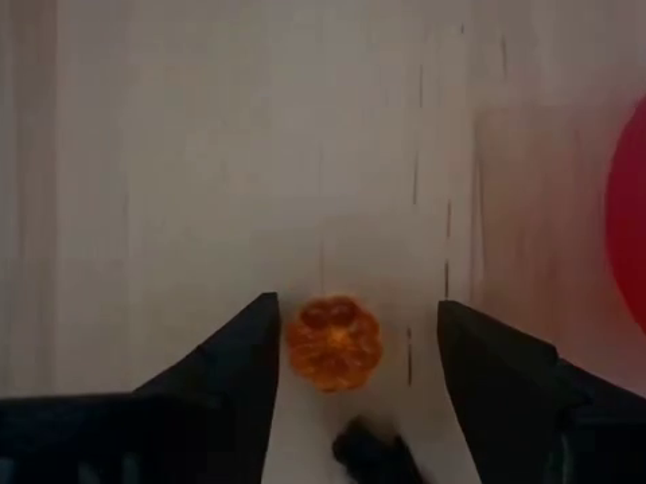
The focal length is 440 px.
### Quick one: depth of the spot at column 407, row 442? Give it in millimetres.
109

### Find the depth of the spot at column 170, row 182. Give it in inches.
4.4

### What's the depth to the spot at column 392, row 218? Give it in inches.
4.4

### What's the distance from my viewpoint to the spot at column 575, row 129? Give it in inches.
4.4

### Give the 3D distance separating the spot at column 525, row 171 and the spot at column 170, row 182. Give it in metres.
0.091

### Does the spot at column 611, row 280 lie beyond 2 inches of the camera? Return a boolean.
True

